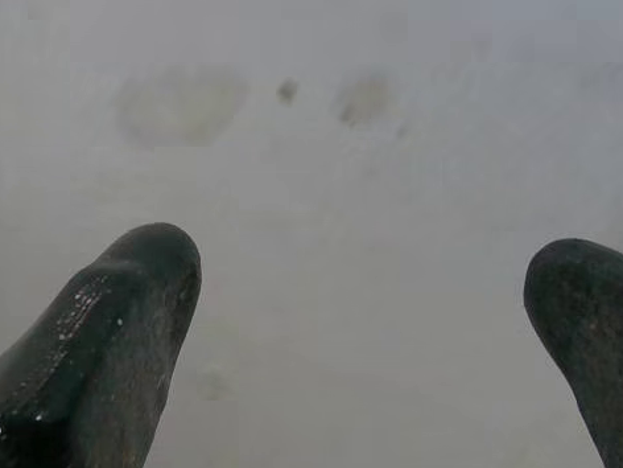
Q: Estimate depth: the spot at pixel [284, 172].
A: 30.6 cm, roughly.
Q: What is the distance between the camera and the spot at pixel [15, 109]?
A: Roughly 34.1 cm from the viewpoint.
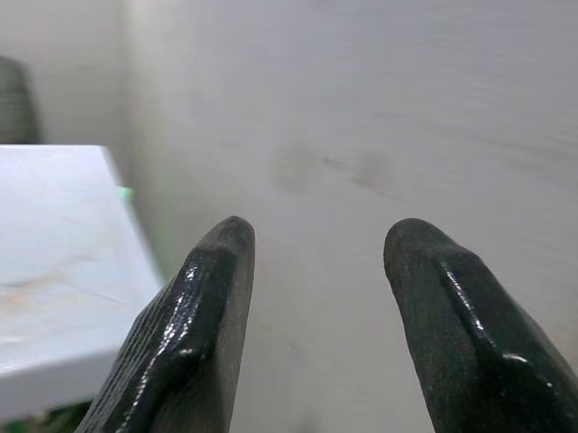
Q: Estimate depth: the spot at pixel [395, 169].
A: 24.8 cm, roughly.
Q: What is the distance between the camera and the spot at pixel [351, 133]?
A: Roughly 28.5 cm from the viewpoint.
